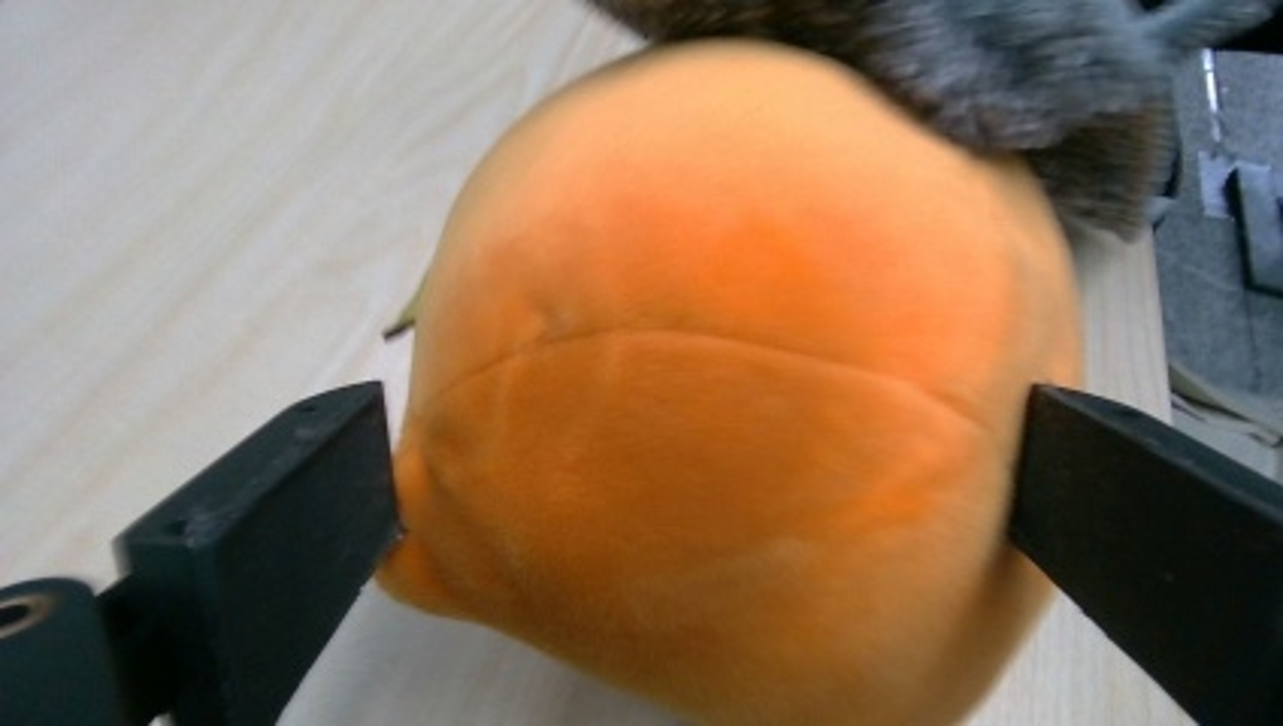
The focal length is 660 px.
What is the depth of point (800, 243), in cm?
8.0
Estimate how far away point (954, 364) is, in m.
0.081
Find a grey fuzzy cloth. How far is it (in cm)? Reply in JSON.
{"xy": [969, 71], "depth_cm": 10.2}
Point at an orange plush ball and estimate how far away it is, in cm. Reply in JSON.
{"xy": [727, 409], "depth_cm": 8.0}
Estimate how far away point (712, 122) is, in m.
0.096
